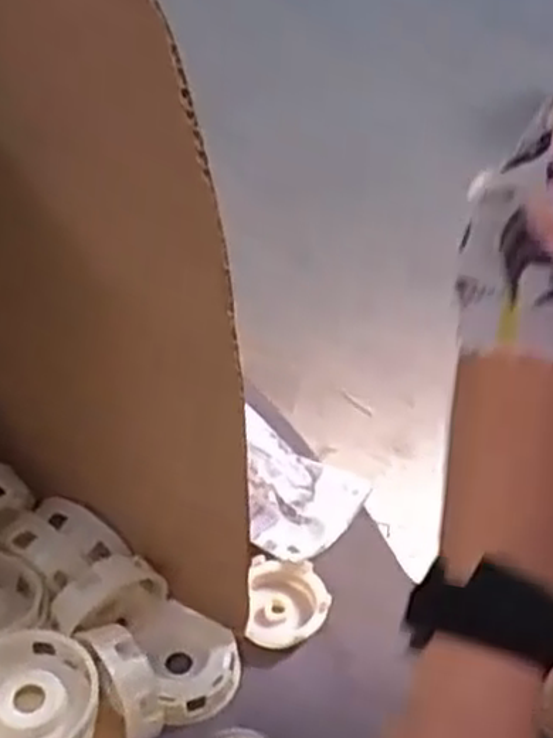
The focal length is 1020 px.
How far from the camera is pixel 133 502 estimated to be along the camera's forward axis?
1.608ft

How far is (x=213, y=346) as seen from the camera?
1.261 feet

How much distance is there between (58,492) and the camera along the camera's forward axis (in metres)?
0.511

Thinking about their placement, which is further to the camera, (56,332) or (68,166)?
(56,332)

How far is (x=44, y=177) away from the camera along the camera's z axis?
376mm

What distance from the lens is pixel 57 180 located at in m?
0.372

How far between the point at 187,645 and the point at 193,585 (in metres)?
0.035

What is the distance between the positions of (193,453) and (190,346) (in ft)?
0.218

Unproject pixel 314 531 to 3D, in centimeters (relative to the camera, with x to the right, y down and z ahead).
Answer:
(2.1, 9.0, 55.6)

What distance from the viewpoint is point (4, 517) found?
51.9 centimetres

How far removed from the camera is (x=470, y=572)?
352mm

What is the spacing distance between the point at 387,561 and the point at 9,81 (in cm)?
32.3

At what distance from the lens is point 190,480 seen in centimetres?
45.6

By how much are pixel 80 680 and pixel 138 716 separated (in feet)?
0.107

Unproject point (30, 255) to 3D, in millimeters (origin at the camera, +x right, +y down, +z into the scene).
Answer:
(-95, -43, 415)

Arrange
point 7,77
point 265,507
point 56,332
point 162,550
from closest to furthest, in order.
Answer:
point 7,77 < point 56,332 < point 162,550 < point 265,507

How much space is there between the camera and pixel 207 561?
1.595 ft

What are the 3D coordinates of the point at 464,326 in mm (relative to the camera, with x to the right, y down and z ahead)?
(70, -15, 381)

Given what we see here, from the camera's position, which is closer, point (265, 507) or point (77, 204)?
point (77, 204)

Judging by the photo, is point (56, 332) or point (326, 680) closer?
point (56, 332)

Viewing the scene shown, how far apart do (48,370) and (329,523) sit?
0.598 ft

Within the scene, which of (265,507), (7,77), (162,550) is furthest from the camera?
(265,507)

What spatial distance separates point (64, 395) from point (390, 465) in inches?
31.70
